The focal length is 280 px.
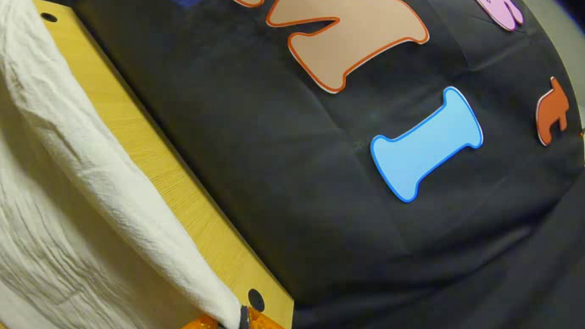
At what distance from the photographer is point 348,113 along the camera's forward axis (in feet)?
1.666

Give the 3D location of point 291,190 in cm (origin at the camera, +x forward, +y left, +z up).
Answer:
(54.0, 0.2, -5.8)

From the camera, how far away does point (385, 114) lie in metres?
0.510

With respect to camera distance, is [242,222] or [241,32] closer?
[241,32]

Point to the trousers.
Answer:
(27, 197)

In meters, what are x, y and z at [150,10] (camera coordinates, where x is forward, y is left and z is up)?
(0.457, 0.284, 0.411)

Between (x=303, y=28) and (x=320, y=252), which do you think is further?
(x=320, y=252)

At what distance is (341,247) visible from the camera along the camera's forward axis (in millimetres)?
563

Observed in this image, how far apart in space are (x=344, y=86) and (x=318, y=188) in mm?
231

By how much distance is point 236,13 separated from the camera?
1.497 ft

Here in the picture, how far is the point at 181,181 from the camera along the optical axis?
519mm

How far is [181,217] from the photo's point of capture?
444 millimetres

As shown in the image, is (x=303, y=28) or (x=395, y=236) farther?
(x=395, y=236)

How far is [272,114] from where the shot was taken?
1.671 feet

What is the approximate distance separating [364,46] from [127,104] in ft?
1.682

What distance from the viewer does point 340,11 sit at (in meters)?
0.450

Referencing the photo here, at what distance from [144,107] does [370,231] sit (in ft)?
1.978

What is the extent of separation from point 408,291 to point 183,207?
609 millimetres

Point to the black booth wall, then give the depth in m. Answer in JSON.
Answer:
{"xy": [366, 181], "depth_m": 0.534}
